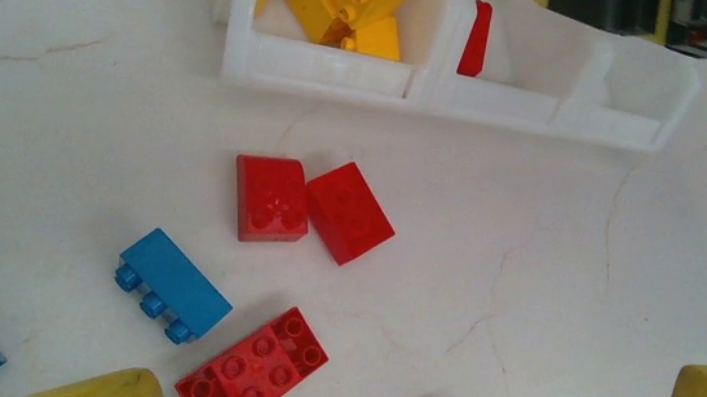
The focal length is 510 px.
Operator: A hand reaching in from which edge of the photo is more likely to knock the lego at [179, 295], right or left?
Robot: left
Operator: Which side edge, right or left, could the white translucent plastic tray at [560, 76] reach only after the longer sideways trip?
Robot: left
